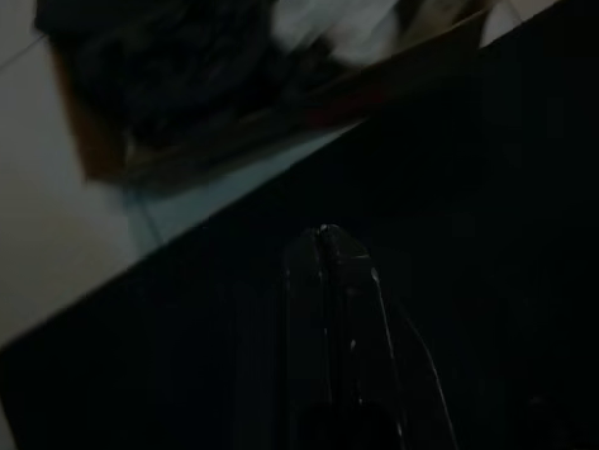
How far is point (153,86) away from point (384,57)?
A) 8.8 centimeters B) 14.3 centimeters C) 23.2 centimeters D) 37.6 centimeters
C) 23.2 centimeters
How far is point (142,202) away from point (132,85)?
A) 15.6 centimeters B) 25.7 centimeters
B) 25.7 centimeters
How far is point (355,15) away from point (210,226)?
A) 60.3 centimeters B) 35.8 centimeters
B) 35.8 centimeters
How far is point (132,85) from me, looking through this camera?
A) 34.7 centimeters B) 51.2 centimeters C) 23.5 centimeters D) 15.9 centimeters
B) 51.2 centimeters
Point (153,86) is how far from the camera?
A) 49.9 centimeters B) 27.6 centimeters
A) 49.9 centimeters
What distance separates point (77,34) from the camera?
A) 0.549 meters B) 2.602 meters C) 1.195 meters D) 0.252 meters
A) 0.549 meters
